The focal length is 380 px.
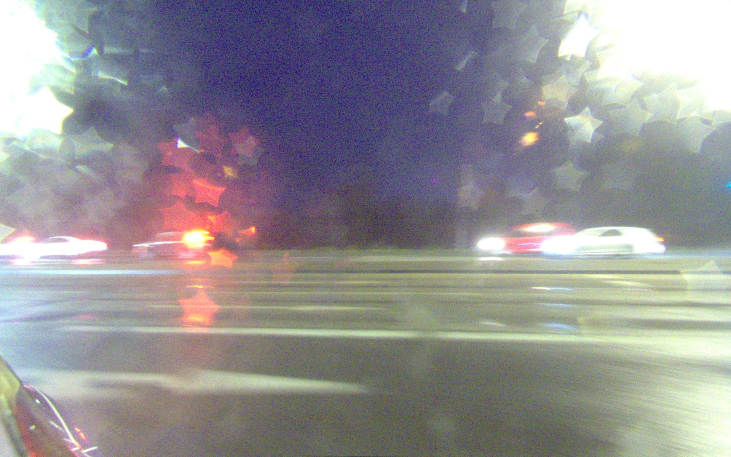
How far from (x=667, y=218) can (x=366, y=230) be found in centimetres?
2630

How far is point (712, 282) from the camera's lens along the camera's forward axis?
8799 millimetres

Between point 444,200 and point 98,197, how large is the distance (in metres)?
37.8

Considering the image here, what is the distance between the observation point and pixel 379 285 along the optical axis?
9.47m

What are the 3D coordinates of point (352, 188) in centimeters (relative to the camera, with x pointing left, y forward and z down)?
(81, 4149, -412)

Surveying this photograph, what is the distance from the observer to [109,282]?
10594mm

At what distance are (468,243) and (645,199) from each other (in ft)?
54.7

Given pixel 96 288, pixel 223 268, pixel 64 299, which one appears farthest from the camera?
pixel 223 268

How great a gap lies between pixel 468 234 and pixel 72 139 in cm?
4288

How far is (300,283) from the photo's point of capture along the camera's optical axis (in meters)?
10.0

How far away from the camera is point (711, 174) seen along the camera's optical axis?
33.6 metres

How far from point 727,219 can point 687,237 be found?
10.2ft

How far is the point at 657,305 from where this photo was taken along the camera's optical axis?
6.38 meters

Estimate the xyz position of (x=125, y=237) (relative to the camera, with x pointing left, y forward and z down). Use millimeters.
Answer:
(24420, 39653, 994)

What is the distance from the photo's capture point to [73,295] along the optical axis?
8947 millimetres

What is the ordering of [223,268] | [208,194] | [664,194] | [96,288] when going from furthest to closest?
[208,194]
[664,194]
[223,268]
[96,288]

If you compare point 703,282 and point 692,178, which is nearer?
point 703,282

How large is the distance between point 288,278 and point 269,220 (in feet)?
213

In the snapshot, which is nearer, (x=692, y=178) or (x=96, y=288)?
(x=96, y=288)

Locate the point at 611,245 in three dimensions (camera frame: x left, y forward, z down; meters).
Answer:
(-11.16, 16.87, 0.81)

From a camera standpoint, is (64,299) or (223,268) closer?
(64,299)

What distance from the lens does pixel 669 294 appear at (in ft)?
24.4

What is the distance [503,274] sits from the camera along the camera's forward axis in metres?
11.0
